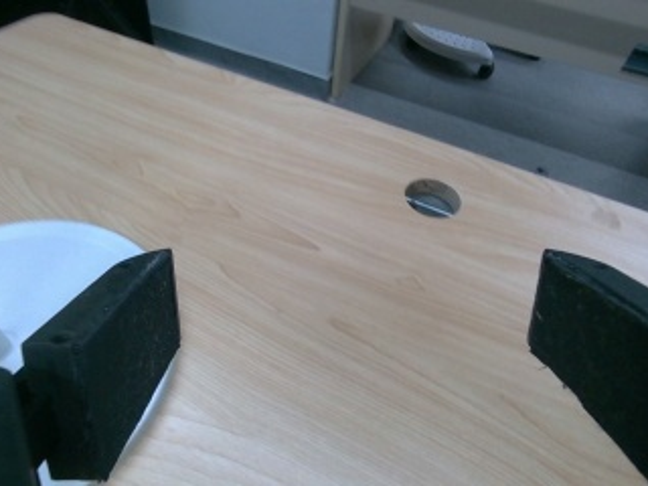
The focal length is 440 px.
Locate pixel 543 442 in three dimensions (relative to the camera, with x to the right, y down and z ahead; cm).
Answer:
(12.8, 11.6, 25.6)

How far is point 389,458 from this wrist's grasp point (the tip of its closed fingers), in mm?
176

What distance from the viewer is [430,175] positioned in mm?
404

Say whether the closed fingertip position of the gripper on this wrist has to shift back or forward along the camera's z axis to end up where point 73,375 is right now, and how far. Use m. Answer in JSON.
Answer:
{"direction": "back", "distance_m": 0.051}

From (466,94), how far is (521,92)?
231mm

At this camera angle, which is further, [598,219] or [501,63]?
[501,63]

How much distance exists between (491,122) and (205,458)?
1.55 metres

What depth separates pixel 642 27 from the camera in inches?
41.38

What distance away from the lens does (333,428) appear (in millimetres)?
252

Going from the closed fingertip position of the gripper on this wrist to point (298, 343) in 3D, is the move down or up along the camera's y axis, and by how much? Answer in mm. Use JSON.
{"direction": "down", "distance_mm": 58}

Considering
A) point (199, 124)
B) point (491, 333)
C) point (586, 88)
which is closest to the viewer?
point (491, 333)

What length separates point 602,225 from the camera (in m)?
0.38

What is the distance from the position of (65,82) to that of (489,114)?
1.44 meters

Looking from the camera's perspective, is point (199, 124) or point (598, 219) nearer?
point (598, 219)

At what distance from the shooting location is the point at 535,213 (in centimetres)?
38.2

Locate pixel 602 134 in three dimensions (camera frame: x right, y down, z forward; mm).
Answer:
(972, -379, 1543)

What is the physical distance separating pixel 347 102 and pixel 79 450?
1.59 metres

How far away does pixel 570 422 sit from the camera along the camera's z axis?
0.27 m

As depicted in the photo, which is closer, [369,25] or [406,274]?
[406,274]

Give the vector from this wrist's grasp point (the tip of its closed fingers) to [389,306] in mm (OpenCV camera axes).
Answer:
(39, 38, 196)

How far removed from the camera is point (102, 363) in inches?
2.62

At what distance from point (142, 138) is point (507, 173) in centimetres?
34.4

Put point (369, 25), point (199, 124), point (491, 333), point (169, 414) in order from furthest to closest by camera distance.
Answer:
point (369, 25) → point (199, 124) → point (491, 333) → point (169, 414)

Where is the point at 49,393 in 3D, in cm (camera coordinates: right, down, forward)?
(-4.0, 2.2, 6.2)

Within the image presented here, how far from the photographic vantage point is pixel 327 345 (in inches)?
11.22

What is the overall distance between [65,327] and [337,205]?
1.018 ft

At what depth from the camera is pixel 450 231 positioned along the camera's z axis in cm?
35.9
